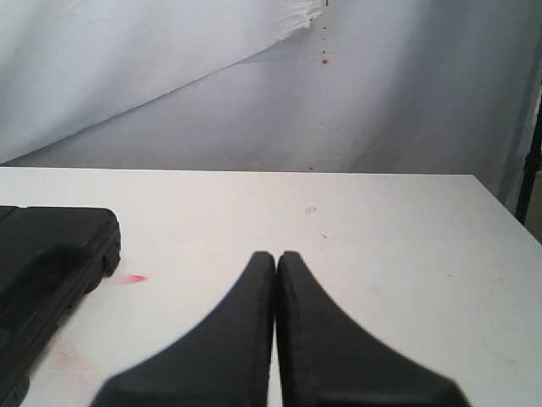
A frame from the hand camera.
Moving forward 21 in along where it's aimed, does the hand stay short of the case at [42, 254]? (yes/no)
no
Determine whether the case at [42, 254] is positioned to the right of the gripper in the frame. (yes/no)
no
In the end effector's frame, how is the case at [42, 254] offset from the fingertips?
8.5 in left / 5.0 in down / 10.1 in forward
